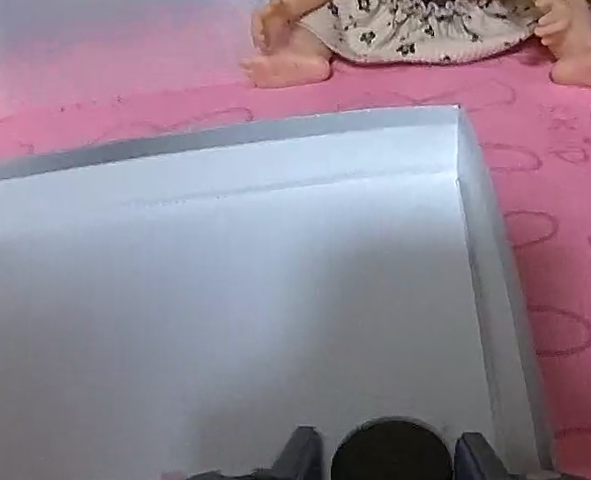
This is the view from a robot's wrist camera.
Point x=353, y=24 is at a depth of 15 in.
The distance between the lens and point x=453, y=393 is 7 in.
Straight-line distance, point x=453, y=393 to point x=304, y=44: 10 in.
